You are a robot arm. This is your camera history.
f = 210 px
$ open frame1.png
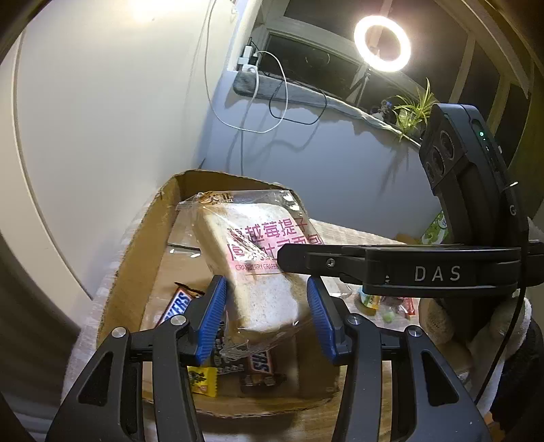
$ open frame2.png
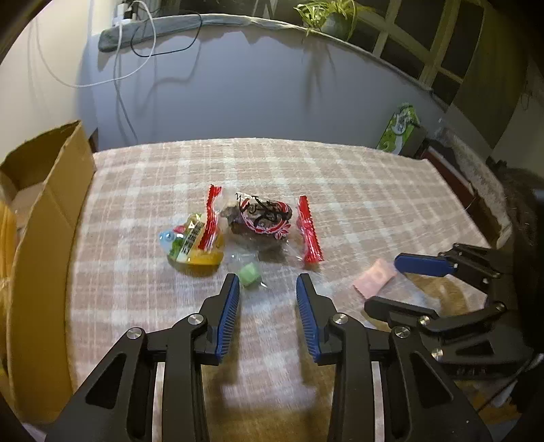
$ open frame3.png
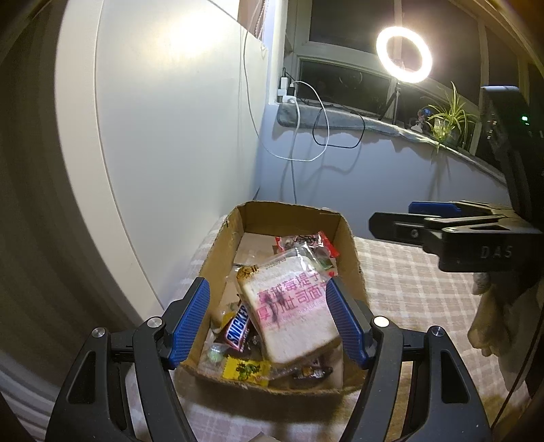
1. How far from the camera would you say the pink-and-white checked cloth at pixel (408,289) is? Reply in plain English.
0.270 m from the camera.
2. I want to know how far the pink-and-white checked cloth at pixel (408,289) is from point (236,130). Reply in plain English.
About 0.454 m.
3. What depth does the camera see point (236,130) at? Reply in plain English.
0.419 m, roughly.
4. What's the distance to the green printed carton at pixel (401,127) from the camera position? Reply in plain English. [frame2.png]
Roughly 0.672 m.
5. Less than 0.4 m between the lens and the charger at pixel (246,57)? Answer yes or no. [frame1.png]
no
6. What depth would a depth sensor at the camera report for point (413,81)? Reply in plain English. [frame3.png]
Estimated at 0.550 m.
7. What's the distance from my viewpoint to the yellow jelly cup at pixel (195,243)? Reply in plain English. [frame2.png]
0.131 m or so.
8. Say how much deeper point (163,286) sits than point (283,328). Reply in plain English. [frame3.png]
By about 0.074 m.
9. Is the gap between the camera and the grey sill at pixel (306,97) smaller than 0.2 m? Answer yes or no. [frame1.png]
no
